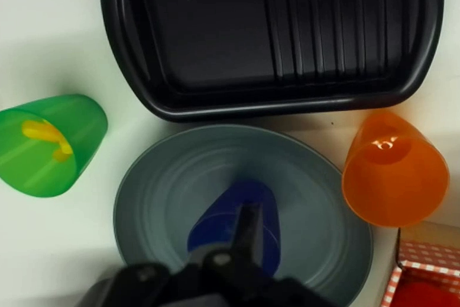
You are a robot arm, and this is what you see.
(1) Please work out how wide the orange cup near (395, 178) is.
A: 0.080 m B: 0.158 m
Solution: A
